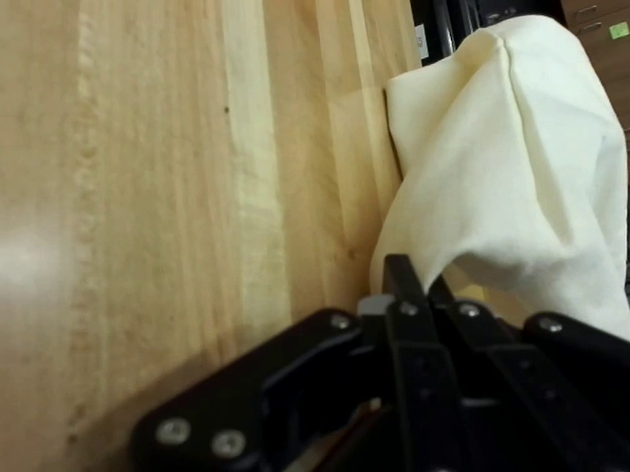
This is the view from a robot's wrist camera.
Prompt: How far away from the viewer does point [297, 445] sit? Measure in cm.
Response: About 10.7 cm

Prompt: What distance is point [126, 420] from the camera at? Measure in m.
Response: About 0.100 m

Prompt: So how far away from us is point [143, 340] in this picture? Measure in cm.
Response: About 10.9 cm

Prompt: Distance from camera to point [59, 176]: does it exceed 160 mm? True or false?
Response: False

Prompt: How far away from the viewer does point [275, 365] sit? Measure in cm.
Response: About 10.1 cm

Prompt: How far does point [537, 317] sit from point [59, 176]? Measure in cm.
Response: About 11.7 cm

